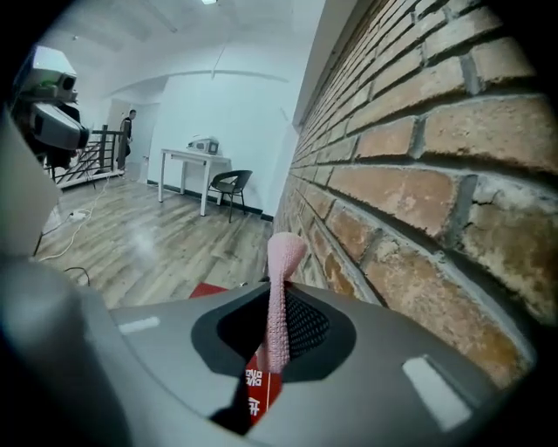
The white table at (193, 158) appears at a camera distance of 136 cm.
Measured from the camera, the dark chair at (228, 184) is 173 cm away.
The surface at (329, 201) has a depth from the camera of 24 cm.
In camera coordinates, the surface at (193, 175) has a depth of 196 cm.
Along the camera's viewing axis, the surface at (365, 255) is 12 cm out.
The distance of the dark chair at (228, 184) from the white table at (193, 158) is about 57 cm.
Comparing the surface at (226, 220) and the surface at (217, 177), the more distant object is the surface at (226, 220).
